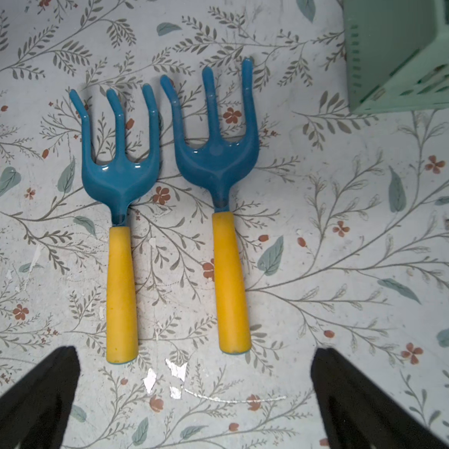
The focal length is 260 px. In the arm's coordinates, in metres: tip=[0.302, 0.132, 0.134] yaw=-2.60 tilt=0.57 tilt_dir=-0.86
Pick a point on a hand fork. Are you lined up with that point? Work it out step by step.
Hand fork: at (117, 182)
Going straight down, the gripper lands at: (216, 297)
Error right in the picture ≈ -0.087 m
Error up in the picture ≈ 0.090 m
Picture right, in the arm's axes = (cos(yaw), sin(yaw)) = (cos(-2.60), sin(-2.60)) = (-0.857, -0.516)
Picture up, in the arm's axes = (-sin(yaw), cos(yaw)) = (0.516, -0.857)
Move = error right × picture right + error up × picture up = -0.087 × (-0.857, -0.516) + 0.090 × (0.516, -0.857) = (0.121, -0.032) m
Goal = tip + move = (0.302, 0.132) + (0.121, -0.032) = (0.423, 0.100) m
Length of the move = √(0.121² + (-0.032)²) = 0.125 m
Lined up (within 0.02 m)? 0.125 ≥ 0.02, so no
